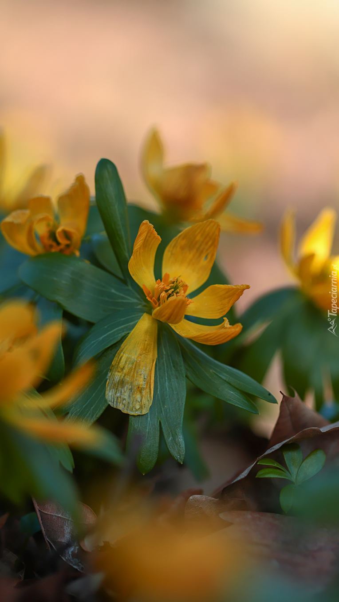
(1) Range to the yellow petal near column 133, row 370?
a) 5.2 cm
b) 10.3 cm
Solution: b) 10.3 cm
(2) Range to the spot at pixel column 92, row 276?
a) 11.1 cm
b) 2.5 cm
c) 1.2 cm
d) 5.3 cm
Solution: a) 11.1 cm
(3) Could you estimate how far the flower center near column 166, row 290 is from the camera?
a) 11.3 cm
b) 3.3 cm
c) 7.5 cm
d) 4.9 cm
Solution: a) 11.3 cm
